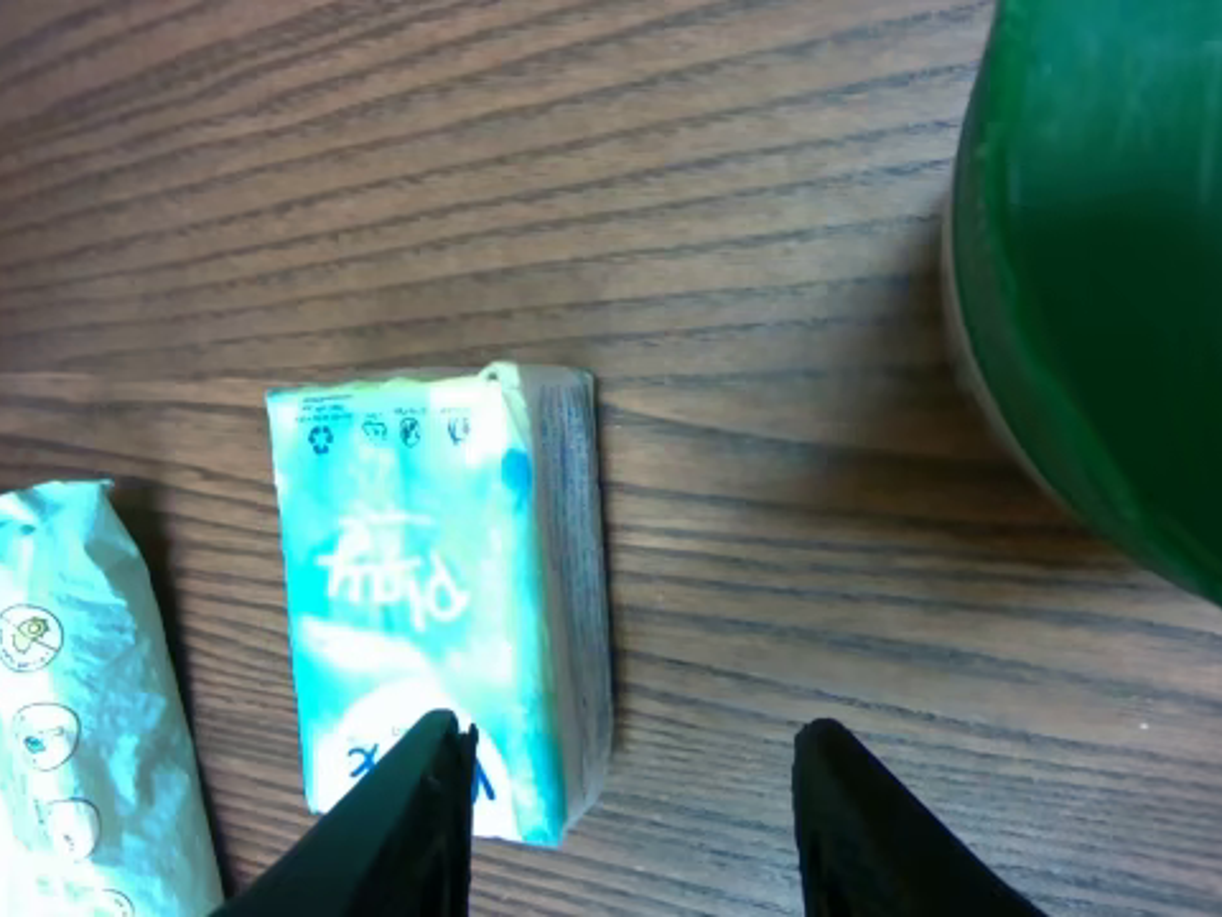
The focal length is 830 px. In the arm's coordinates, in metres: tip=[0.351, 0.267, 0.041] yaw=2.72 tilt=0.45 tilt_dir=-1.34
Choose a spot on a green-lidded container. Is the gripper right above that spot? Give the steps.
Green-lidded container: at (1215, 207)
Going straight down, the gripper lands at: (739, 639)
Offset right in the image ~ 0.043 m
Offset up in the image ~ 0.051 m
Image right, in the arm's axes = (cos(yaw), sin(yaw)) = (cos(2.72), sin(2.72)) = (-0.912, 0.409)
Image up, in the arm's axes = (-sin(yaw), cos(yaw)) = (-0.409, -0.912)
Move = offset right * image right + offset up * image up = 0.043 * (-0.912, 0.409) + 0.051 * (-0.409, -0.912) = (-0.060, -0.029) m
Goal = tip + move = (0.351, 0.267) + (-0.060, -0.029) = (0.291, 0.238) m
Distance to move = sqrt((-0.060)**2 + (-0.029)**2) = 0.067 m
Lined up (within 0.02 m)? 0.067 >= 0.02, so no
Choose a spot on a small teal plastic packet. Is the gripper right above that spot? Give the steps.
Small teal plastic packet: at (436, 469)
Going straight down, the gripper lands at: (739, 639)
Offset right in the image ~ -0.040 m
Offset up in the image ~ 0.030 m
Image right, in the arm's axes = (cos(yaw), sin(yaw)) = (cos(2.72), sin(2.72)) = (-0.912, 0.409)
Image up, in the arm's axes = (-sin(yaw), cos(yaw)) = (-0.409, -0.912)
Move = offset right * image right + offset up * image up = -0.040 * (-0.912, 0.409) + 0.030 * (-0.409, -0.912) = (0.024, -0.044) m
Goal = tip + move = (0.351, 0.267) + (0.024, -0.044) = (0.375, 0.223) m
Distance to move = sqrt(0.024**2 + (-0.044)**2) = 0.050 m
Lined up (within 0.02 m)? 0.050 >= 0.02, so no
